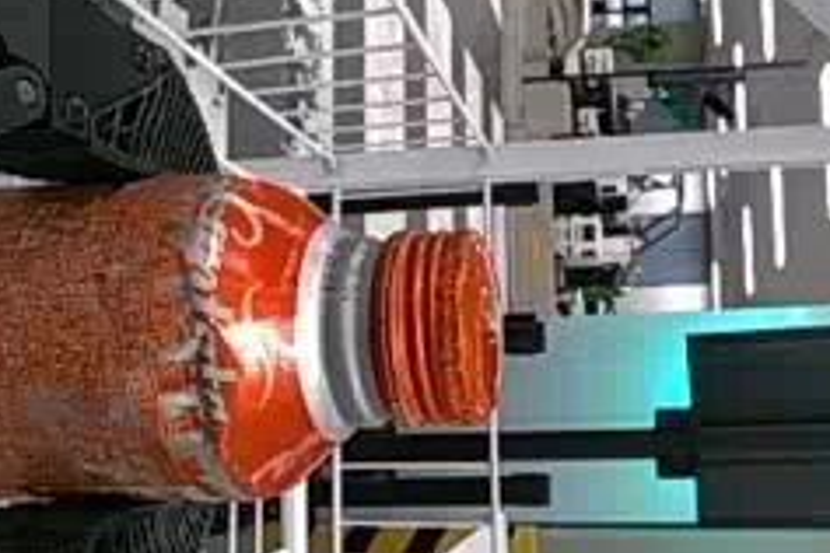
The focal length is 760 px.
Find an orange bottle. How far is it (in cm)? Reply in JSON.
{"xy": [141, 337], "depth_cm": 12.3}
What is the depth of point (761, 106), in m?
7.187
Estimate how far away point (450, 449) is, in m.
1.248
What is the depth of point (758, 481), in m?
1.233
